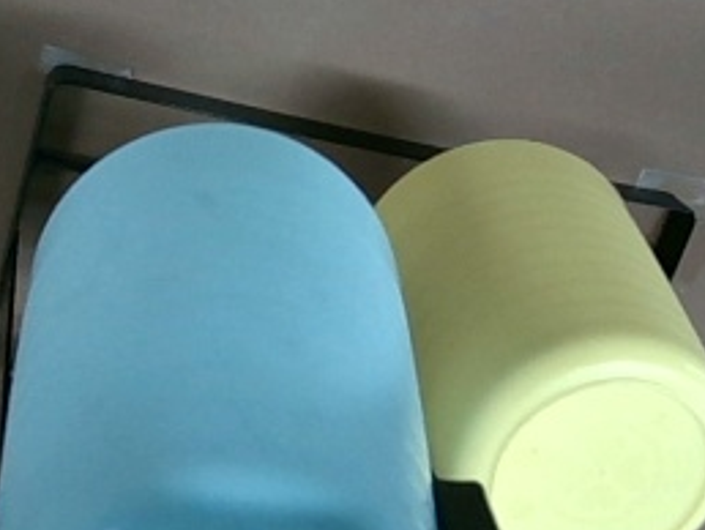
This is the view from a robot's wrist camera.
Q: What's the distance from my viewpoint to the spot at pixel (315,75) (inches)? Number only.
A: 13.1
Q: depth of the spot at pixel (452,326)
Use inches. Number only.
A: 9.3
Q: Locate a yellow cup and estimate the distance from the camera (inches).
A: (564,361), 8.7 in
